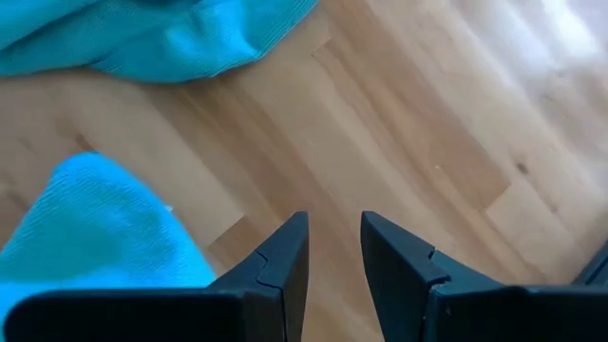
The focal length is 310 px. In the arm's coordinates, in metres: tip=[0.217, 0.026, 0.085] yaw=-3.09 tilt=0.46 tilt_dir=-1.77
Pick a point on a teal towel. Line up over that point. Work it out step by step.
Teal towel: at (155, 41)
Going straight down, the gripper lands at: (308, 211)
Offset right in the image ≈ -0.094 m
Offset up in the image ≈ 0.101 m
Image right, in the arm's axes = (cos(yaw), sin(yaw)) = (cos(-3.09), sin(-3.09)) = (-0.999, -0.052)
Image up, in the arm's axes = (-sin(yaw), cos(yaw)) = (0.052, -0.999)
Move = offset right * image right + offset up * image up = -0.094 * (-0.999, -0.052) + 0.101 * (0.052, -0.999) = (0.099, -0.096) m
Goal = tip + move = (0.217, 0.026) + (0.099, -0.096) = (0.316, -0.070) m
Length of the move = sqrt(0.099^2 + (-0.096)^2) = 0.138 m
Lined up before the move (within 0.02 m)? 0.138 >= 0.02, so no
